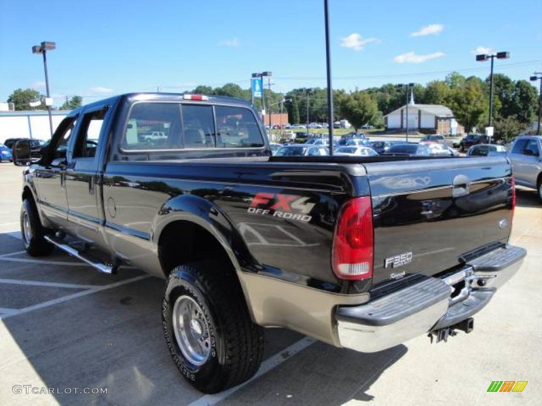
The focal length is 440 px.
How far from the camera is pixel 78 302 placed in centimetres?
475

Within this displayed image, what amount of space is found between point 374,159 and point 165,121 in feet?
6.81

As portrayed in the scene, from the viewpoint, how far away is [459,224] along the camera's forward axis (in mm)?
2852

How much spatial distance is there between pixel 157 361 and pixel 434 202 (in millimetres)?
2399

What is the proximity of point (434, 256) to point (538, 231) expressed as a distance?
6586 millimetres

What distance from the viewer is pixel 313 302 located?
89.0 inches

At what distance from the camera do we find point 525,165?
466 inches

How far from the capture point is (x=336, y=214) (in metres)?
2.13

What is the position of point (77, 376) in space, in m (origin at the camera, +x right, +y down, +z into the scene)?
(-1.42, 1.28, 3.22)

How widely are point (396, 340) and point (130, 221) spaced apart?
7.95ft

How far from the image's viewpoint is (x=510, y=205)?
136 inches

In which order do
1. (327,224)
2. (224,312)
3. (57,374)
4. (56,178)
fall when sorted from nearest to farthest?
(327,224), (224,312), (57,374), (56,178)

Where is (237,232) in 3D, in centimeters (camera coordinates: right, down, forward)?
(-20, 18, 261)

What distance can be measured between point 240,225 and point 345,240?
0.71 metres

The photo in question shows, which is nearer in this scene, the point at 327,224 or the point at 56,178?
the point at 327,224

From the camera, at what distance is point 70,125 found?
206 inches

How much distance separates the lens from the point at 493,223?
3.23 meters

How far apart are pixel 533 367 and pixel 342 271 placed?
212 cm

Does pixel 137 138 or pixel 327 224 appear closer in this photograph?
pixel 327 224

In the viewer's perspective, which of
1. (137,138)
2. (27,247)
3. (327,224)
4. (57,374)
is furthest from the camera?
(27,247)

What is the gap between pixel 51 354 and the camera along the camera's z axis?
3.58 metres

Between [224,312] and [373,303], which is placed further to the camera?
[224,312]

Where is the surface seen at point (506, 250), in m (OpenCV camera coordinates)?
(1.79, 0.36, 3.34)
